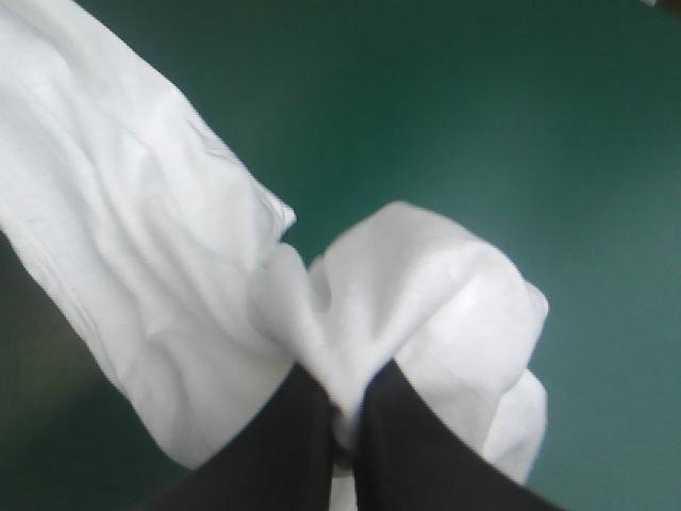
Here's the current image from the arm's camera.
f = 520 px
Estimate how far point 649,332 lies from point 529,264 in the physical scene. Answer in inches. The real-world distance between point 529,264 and point 649,332 is approximately 3.6 in.
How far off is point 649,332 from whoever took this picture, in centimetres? The z-distance from the camera to point 649,332 is 37.5 cm.
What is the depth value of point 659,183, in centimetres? Measured from the camera, point 659,183 is 41.6 cm away.
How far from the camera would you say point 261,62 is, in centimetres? From where the picture was taken, point 261,62 is about 46.3 cm away.
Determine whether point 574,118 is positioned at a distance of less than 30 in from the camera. yes
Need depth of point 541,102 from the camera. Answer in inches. From the lens, point 541,102 is about 17.5 in away.
